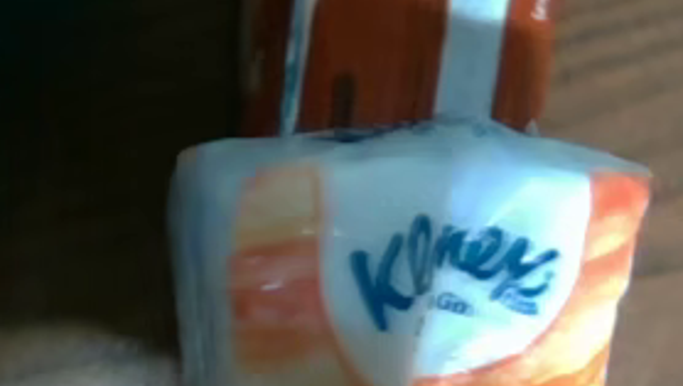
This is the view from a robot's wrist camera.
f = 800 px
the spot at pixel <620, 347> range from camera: 5.5in
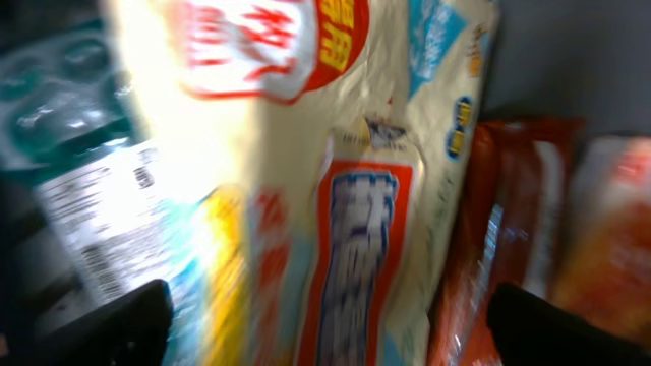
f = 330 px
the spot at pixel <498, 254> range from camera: 5.2in
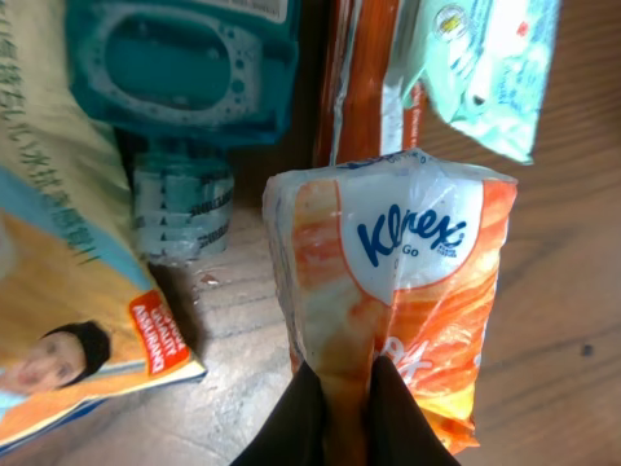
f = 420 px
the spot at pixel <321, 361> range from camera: 3.2in
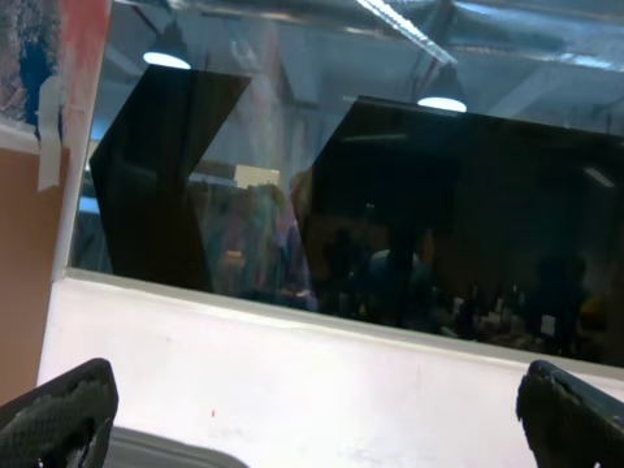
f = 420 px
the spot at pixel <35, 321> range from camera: 30.5in
